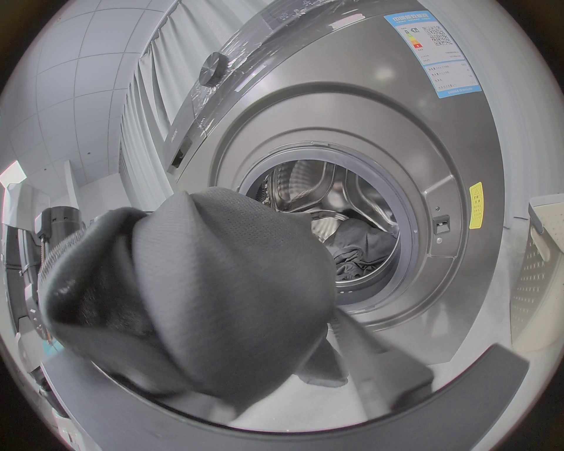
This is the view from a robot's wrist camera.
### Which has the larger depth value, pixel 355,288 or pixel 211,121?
Pixel 355,288.

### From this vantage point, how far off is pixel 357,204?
0.435 meters.

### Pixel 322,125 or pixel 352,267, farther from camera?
Pixel 352,267.

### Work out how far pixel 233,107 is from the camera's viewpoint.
0.187 meters.

